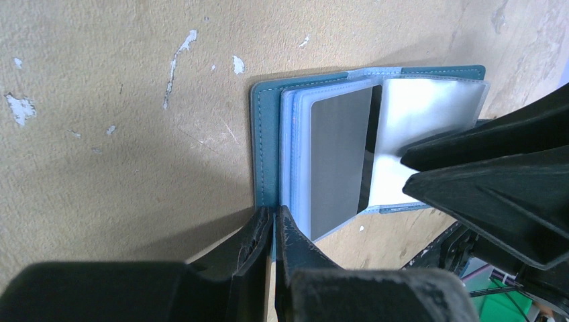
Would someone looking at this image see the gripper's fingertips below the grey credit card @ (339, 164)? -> Yes.
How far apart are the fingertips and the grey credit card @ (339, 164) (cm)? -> I'd put it at 4.7 centimeters.
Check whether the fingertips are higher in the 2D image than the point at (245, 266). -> Yes.
